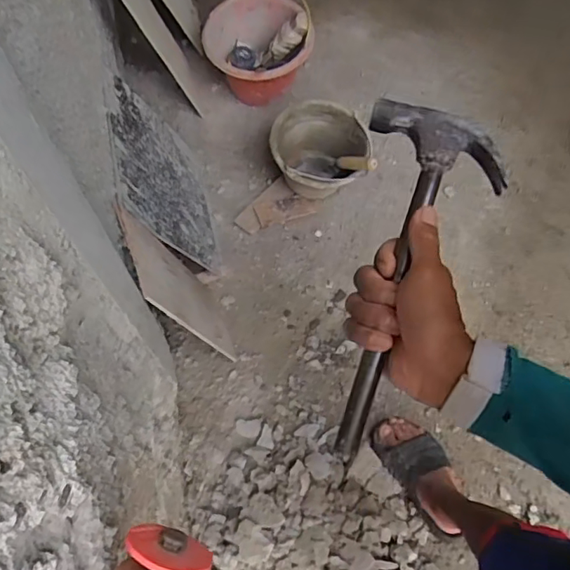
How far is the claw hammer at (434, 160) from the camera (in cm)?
44.7
